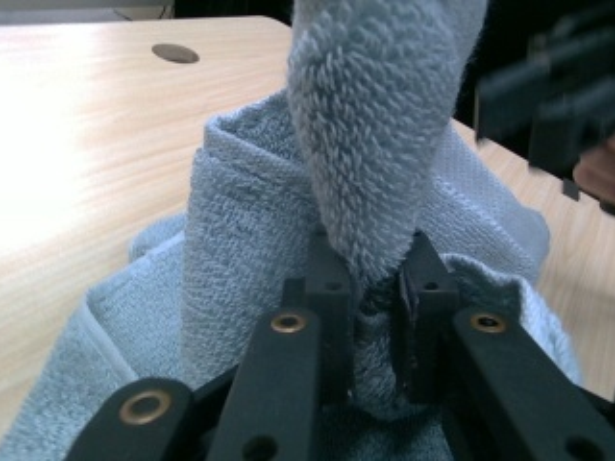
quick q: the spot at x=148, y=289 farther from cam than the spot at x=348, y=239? yes
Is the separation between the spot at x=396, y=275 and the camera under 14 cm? yes
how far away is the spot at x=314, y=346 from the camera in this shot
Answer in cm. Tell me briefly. About 6.7 cm from the camera.
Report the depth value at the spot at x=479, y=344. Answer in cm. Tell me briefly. About 6.6 cm.
